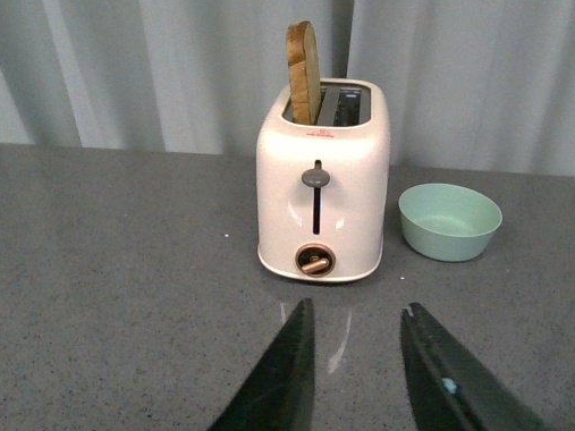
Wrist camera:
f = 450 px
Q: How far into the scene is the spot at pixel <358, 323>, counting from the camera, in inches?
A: 16.9 in
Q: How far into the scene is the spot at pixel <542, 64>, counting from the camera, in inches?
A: 24.4 in
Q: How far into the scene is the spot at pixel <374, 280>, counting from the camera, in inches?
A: 19.0 in
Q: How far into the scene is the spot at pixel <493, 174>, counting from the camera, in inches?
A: 28.2 in
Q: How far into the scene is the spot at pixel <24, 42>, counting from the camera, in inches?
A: 28.6 in
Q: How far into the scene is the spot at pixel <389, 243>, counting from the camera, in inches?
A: 21.4 in
